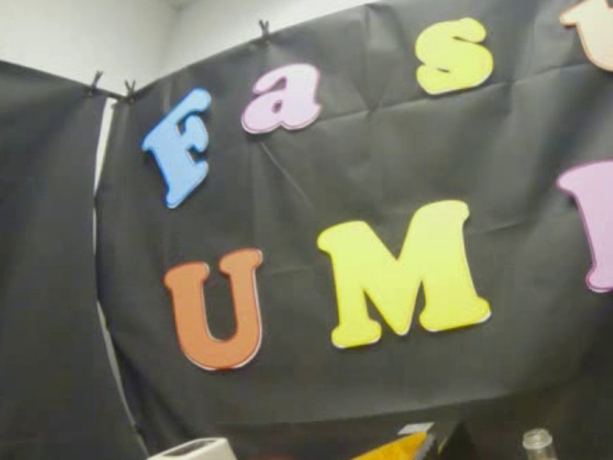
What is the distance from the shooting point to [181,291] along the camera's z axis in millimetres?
1199

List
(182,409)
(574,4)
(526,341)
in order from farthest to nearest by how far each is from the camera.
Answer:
(182,409)
(574,4)
(526,341)

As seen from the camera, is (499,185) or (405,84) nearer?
(499,185)

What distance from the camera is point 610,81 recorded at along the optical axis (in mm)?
825

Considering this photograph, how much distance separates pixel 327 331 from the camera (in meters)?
1.00

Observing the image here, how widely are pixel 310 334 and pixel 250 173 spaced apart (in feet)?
1.58

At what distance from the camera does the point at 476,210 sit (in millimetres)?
910

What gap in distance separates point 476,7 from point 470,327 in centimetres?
96.3

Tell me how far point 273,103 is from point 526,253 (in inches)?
31.77

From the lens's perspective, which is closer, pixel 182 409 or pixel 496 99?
pixel 496 99

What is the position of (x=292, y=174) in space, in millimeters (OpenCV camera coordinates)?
(-42, -153, 1127)

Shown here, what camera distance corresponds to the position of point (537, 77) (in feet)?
2.99

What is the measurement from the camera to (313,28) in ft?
4.07

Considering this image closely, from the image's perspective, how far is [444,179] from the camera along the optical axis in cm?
96.2

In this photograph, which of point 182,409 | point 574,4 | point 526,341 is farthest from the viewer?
point 182,409

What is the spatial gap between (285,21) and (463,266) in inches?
45.42

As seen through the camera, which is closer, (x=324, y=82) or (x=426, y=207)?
(x=426, y=207)

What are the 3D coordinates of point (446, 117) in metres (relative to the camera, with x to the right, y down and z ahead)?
(0.312, -0.304, 0.991)

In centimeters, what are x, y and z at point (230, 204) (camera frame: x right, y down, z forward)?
(-21.1, -7.4, 117.9)

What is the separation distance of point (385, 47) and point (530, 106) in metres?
0.45

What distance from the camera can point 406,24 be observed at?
1.12 metres

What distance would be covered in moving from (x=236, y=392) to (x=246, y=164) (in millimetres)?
639

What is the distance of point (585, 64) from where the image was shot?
33.85 inches
